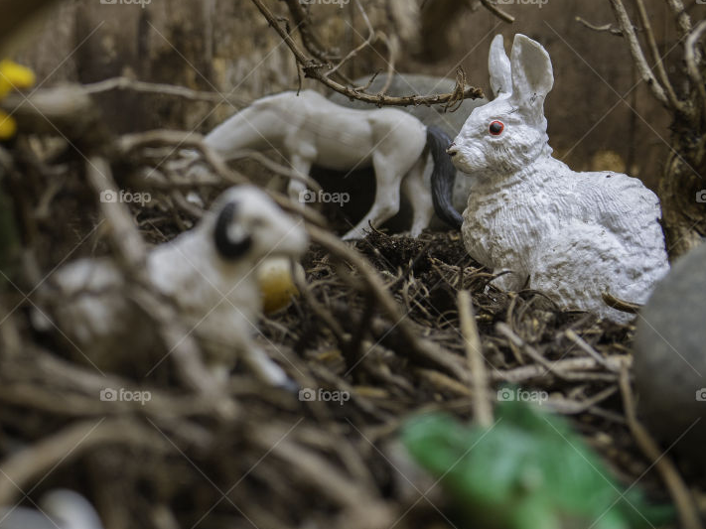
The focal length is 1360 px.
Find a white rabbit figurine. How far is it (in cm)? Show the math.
Pixel: (551, 200)
Endpoints: (492, 44), (629, 320)
Span in pixels = sqrt((629 - 492)^2 + (320 - 44)^2) = 308 px
Actual span: about 7.4 cm
Distance = focal length * actual span / span in pixels = 1360 * 7.4 / 308 = 32.7 cm
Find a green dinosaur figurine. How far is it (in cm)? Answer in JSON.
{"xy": [534, 489], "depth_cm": 20.6}
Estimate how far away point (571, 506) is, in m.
0.21
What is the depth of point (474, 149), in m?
0.33
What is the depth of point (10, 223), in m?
0.23
